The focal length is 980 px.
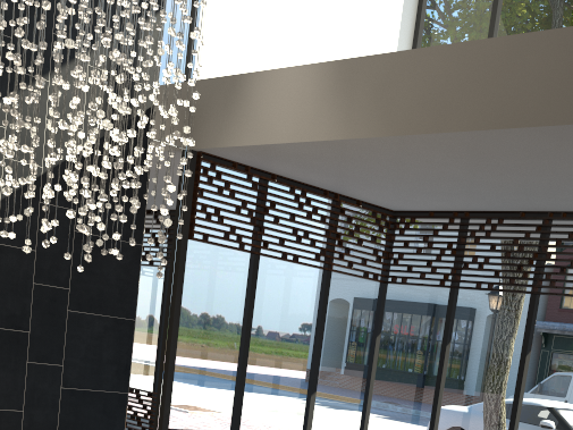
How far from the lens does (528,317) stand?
812 cm

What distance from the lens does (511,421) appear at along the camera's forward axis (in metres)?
8.01

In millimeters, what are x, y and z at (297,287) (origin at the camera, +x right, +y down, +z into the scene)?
(92, 609, 8790)

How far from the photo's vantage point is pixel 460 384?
8.53 meters

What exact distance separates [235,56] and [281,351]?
2340 mm

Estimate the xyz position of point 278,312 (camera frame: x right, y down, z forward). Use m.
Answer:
(-0.08, 0.81, 8.64)

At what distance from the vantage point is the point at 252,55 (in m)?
8.52

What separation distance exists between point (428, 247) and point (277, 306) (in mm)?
1486

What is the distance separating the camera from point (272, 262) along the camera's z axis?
861cm

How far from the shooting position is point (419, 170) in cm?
738

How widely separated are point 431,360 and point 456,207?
1.34 meters

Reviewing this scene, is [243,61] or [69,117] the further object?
[243,61]

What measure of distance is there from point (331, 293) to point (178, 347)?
5.63 feet

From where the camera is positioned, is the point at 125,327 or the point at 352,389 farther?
the point at 352,389

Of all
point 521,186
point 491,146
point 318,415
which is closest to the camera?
point 491,146

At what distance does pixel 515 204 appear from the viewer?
26.6ft

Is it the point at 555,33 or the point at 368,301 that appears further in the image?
the point at 368,301

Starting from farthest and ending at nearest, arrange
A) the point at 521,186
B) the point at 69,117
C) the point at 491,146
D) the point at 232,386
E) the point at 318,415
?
the point at 318,415 > the point at 232,386 > the point at 521,186 > the point at 69,117 > the point at 491,146

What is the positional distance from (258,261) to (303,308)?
0.68m

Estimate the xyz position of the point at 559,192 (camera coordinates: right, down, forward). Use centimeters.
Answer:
(196, -18, 730)

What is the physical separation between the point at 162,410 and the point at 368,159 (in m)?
2.50

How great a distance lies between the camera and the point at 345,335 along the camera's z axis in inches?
361

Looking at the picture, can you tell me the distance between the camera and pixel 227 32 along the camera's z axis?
8.35m
